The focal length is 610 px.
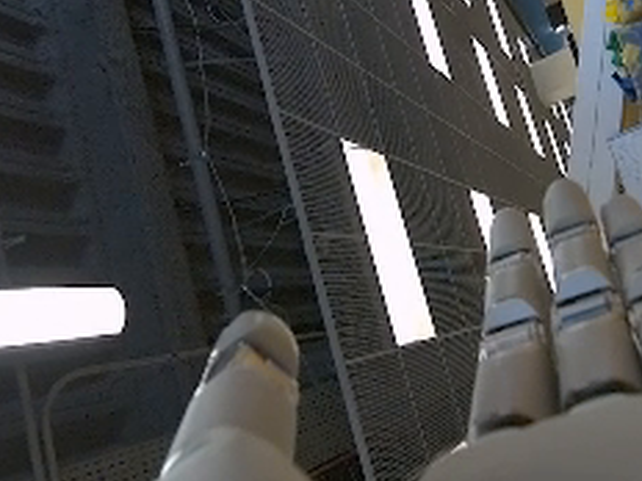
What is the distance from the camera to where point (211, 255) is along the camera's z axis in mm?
3346

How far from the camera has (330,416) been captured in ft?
10.45

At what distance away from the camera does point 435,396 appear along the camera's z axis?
3.70 meters

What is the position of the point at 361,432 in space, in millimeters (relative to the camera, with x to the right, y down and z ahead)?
(213, 849, 2962)

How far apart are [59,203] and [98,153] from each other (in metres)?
0.39

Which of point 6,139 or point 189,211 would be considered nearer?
point 6,139

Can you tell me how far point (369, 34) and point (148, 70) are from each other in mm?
1532

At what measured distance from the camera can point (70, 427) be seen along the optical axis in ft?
6.99

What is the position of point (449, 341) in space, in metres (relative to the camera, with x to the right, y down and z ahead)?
(0.895, 0.635, 4.092)

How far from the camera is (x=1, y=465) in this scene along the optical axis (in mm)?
1909

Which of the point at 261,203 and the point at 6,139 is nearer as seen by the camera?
the point at 6,139

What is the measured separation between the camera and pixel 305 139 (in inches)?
129.36

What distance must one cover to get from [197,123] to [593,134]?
125.34 inches

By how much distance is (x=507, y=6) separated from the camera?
5690 mm

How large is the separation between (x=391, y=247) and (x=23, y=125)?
1.93 meters

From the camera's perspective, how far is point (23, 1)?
3273mm

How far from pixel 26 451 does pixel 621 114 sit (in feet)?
14.86

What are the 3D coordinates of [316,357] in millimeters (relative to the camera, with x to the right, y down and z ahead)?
(5, 580, 3348)

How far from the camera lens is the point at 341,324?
10.055 ft

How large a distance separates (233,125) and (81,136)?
2.747 ft
